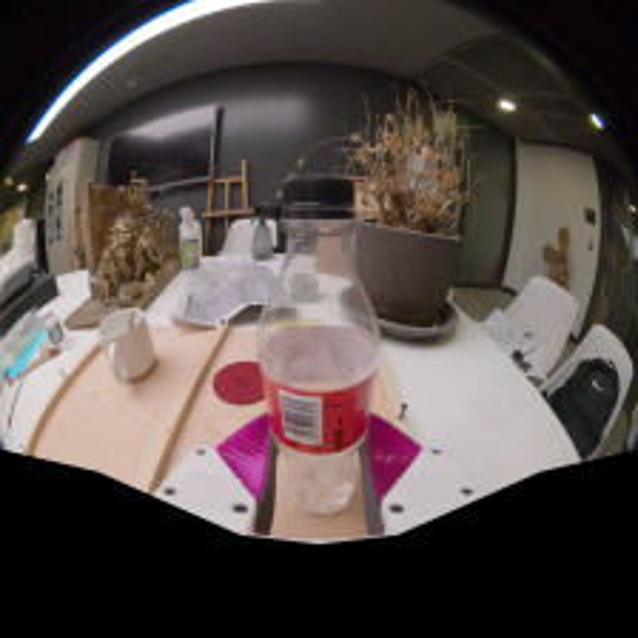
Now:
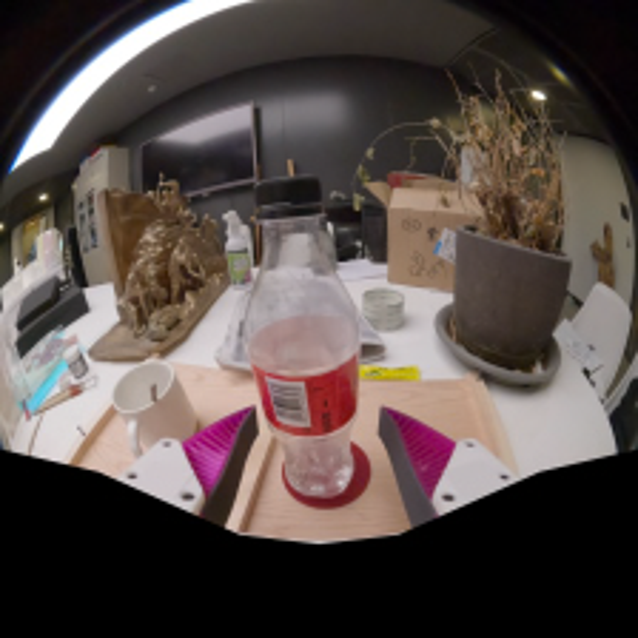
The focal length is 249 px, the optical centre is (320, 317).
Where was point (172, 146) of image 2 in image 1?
[138, 141]
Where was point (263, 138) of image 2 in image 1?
[222, 137]
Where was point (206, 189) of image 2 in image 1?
[164, 185]
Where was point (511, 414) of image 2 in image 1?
[399, 358]
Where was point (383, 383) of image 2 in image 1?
hidden
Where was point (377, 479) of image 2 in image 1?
hidden
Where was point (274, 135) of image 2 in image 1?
[233, 135]
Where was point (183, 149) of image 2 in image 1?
[148, 145]
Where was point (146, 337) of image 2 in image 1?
[116, 305]
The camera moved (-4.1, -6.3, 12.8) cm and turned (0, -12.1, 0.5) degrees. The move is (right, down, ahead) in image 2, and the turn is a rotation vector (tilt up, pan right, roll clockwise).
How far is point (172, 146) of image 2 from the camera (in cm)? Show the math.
Match in image 1: (138, 141)
Lens distortion: too large to triangulate
Depth ~ 178.0 cm
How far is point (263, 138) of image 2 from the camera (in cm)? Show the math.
Match in image 1: (222, 137)
Lens distortion: too large to triangulate
Depth ~ 184.7 cm
